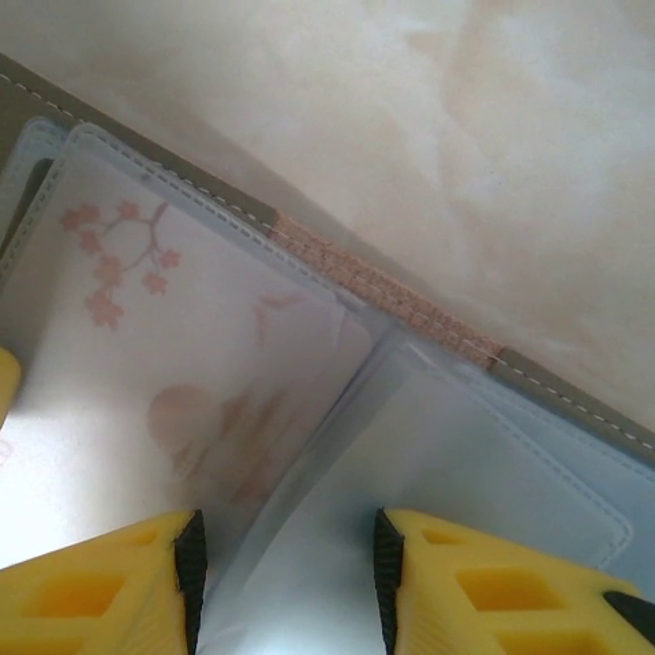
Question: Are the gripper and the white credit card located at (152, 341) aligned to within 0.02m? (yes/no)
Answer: no

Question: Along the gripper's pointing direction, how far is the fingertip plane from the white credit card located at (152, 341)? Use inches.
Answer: 0.5in

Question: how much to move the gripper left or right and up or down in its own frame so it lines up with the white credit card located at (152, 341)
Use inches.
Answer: 0.9in to the left, 1.2in up

